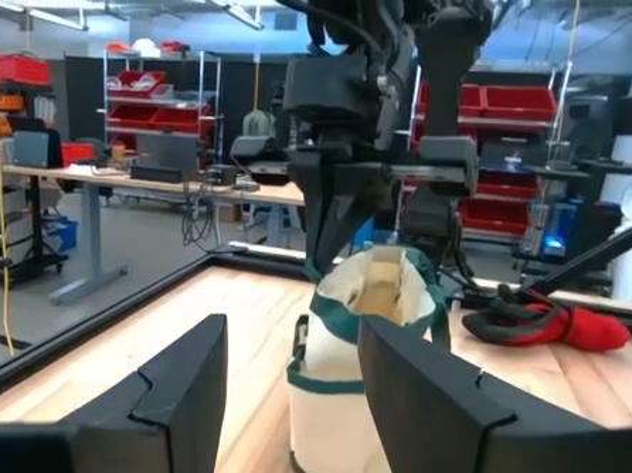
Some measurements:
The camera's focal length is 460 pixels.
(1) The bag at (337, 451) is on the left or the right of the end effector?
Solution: right
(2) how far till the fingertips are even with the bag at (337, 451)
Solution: 143 millimeters
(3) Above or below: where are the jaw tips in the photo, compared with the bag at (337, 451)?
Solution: above
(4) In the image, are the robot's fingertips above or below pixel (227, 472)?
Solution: above
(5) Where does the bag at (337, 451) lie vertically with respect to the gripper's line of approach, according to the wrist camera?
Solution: 166 millimeters down
